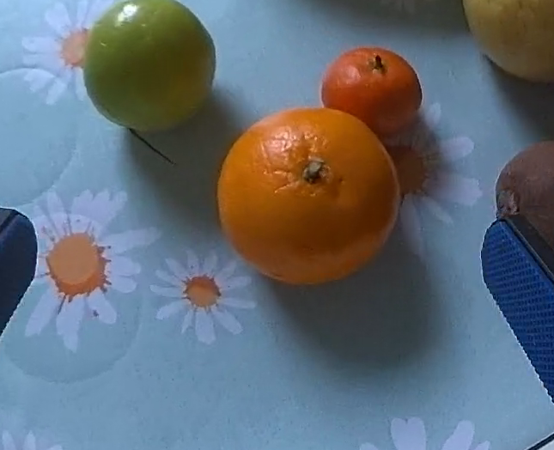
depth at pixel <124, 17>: 172 millimeters
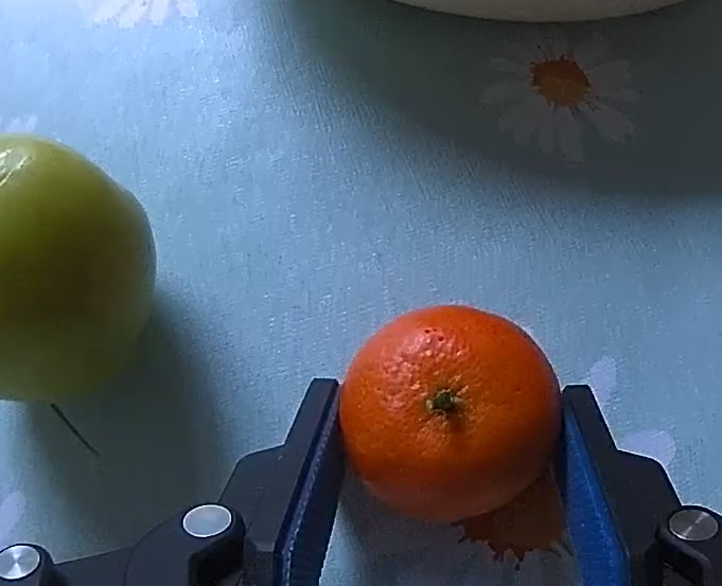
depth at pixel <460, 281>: 137 millimeters
